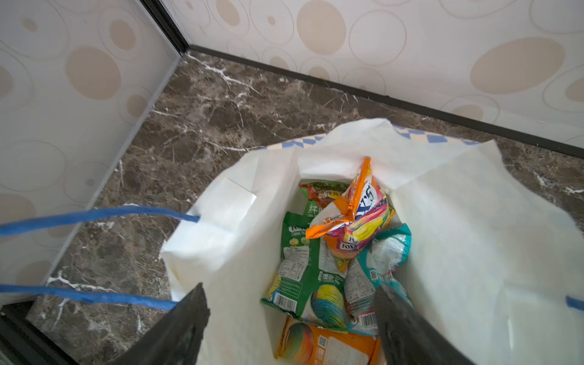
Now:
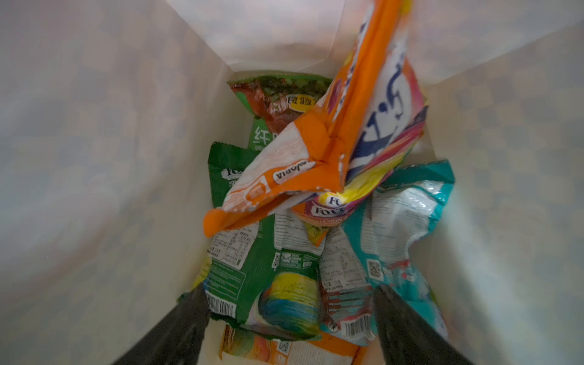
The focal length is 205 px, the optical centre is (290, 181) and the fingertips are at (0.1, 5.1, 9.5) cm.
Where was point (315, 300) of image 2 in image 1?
[343, 306]
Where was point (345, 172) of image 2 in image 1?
[354, 216]
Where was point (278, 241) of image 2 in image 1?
[321, 266]
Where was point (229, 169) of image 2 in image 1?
[292, 226]
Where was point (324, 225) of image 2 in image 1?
[346, 257]
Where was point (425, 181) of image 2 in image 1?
[397, 234]
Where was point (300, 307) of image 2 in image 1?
[334, 306]
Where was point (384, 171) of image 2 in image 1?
[375, 226]
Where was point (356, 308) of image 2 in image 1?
[367, 306]
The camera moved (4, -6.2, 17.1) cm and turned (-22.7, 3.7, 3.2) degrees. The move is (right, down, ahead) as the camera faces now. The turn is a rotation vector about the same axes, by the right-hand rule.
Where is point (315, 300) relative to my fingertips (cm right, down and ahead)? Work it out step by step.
In image 1: (343, 306)
Lens distortion: small
Corrected for the turn = (343, 306) rotated by (22.7, -3.7, -3.2) degrees = (327, 209)
Disparity in y = 209 − 300 = -91 px
Pixels from centre = 209 − 181 = 28 px
Depth = (focal length × move down − pixels from centre × move ahead) ÷ disparity = (205 × (-6.2) − 28 × 17.1) ÷ (-91) = (-1271 − 478.8) ÷ (-91) = -1749.8 ÷ (-91) = 19.2 cm
Right of the camera ≈ 2.4 cm
Down from the camera ≈ 10.4 cm
From the fingertips = (right, down, depth) − fingertips = (2.4, 10.4, 19.2) − (0.1, 5.1, 9.5) = (2.3, 5.3, 9.7) cm
Between the fingers? no
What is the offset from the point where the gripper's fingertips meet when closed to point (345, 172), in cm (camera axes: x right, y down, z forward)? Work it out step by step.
In image 1: (354, 216)
Lens distortion: small, but non-square pixels can throw off triangulation
Depth ≈ 8.3 cm
Right of the camera = (x − centre x) × depth ÷ focal length = (345 − 290) × 8.3 ÷ 205 = 2.2 cm
Down from the camera = (y − centre y) × depth ÷ focal length = (172 − 181) × 8.3 ÷ 205 = -0.4 cm
From the fingertips = (right, down, depth) − fingertips = (2.2, -0.4, 8.3) − (0.1, 5.1, 9.5) = (2.1, -5.5, -1.2) cm
Between the fingers? no
